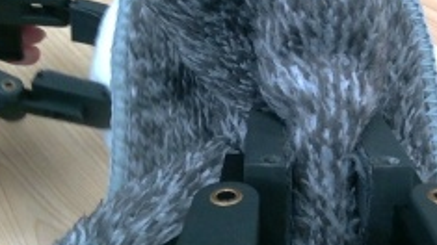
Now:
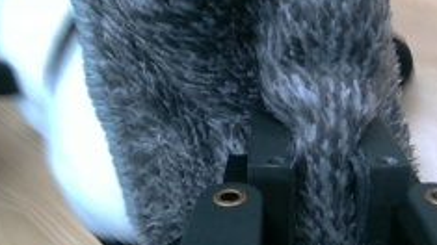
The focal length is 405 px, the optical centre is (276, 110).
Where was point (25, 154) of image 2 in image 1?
[75, 161]
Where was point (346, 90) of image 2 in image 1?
moved
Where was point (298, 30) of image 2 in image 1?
moved
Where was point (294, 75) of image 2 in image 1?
moved
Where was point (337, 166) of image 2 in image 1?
moved
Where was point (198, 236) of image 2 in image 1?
on the gripper
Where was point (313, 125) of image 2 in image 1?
moved
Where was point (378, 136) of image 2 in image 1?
on the gripper
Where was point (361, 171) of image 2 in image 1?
on the gripper
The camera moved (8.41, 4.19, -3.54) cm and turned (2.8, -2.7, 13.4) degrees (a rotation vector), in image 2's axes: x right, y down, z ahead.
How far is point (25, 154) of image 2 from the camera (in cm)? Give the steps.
In image 1: (75, 161)
Lens distortion: small
Without the rotation = (75, 161) rotated by (-2.8, 2.7, -13.4) degrees = (115, 222)
Shift in x = 115 - 25 = 90 px
Pixels from centre = 115 - 276 = -161 px
Depth = (focal length * move right - pixels from centre * move ahead) / shift = (405 * 8.41 - (-161) * (-3.54)) / 90 = (3406.05 - 569.94) / 90 = 2836.11 / 90 = 31.5 cm
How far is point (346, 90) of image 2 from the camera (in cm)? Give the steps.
In image 1: it moved, so can't triangulate
Depth by eye ~ 8.4 cm
